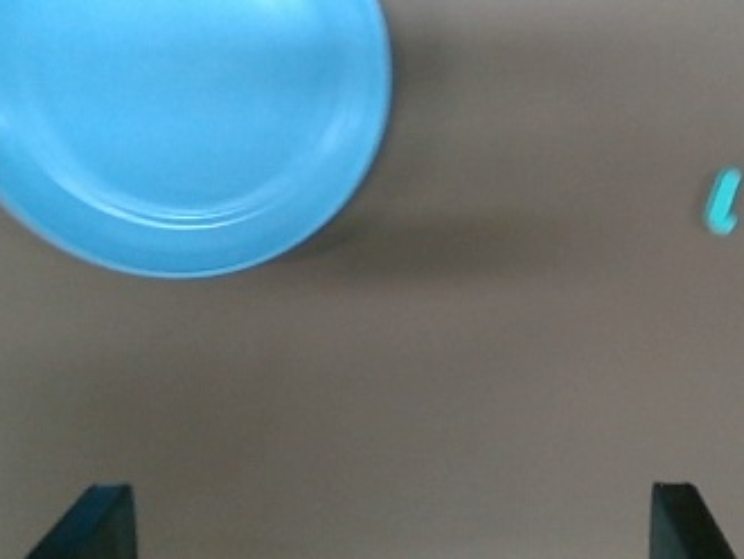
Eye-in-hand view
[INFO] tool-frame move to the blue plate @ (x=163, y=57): 12 cm to the left / 9 cm up / 25 cm forward
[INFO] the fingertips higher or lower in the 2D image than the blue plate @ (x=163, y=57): lower
